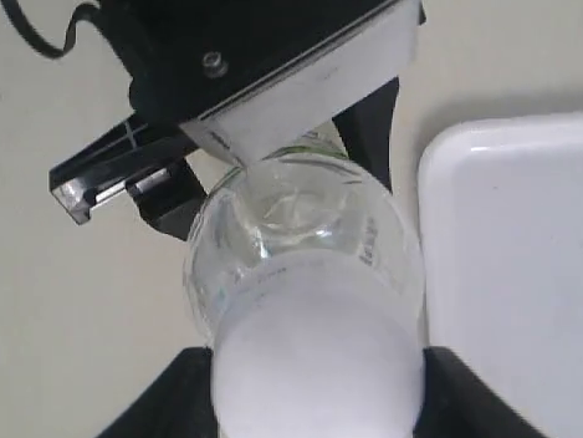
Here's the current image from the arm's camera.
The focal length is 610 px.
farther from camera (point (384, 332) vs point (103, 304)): Point (103, 304).
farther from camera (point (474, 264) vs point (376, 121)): Point (474, 264).
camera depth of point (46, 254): 14 inches.
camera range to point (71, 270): 14 inches.
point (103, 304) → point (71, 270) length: 1 inch.
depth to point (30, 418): 13 inches.
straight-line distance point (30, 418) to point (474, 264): 10 inches.
